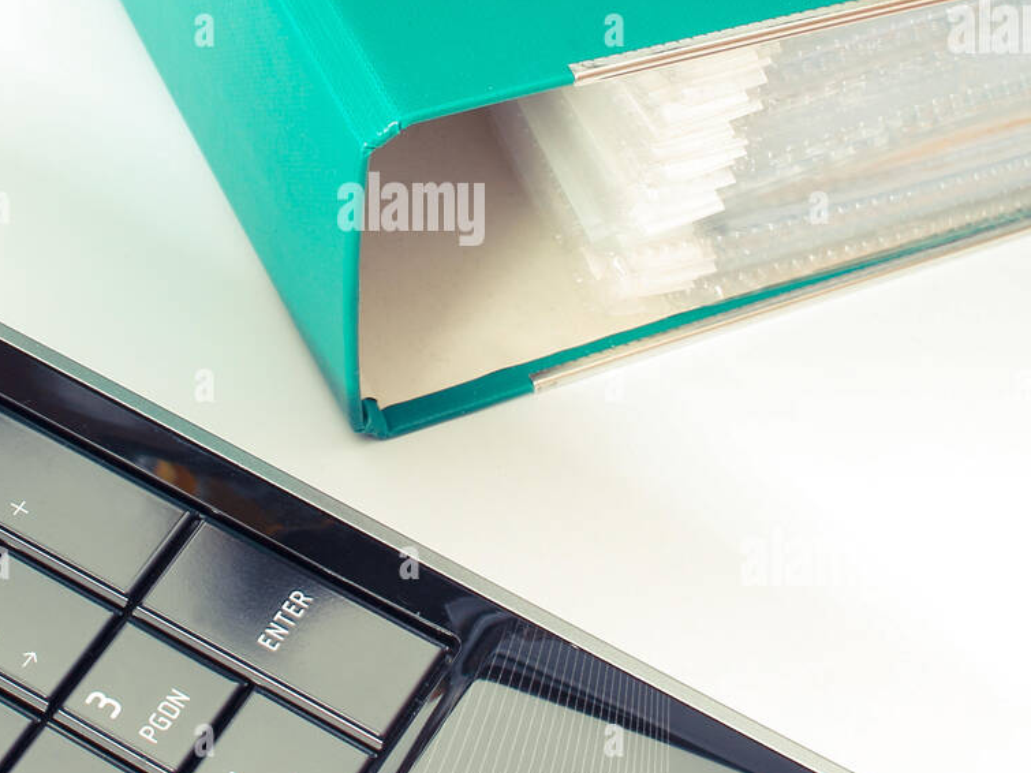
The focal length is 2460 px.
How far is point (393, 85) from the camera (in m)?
0.315
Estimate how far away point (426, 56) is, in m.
0.319
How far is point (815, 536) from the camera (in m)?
0.346
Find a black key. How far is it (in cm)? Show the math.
Pixel: (291, 627)
Edge pixels: (174, 564), (415, 687)
Span in pixels = sqrt((415 - 174)**2 + (687 - 564)**2) = 271 px
True span ~ 3.4 cm
Depth = focal length * true span / span in pixels = 2460 * 3.4 / 271 = 30.9 cm
